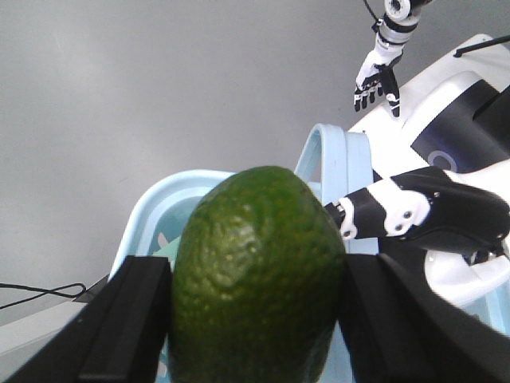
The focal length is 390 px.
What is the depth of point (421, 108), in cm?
76.0
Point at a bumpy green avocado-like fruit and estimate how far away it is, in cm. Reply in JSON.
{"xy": [259, 265], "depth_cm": 10.0}
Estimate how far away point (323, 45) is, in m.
1.33
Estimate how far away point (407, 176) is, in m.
0.28
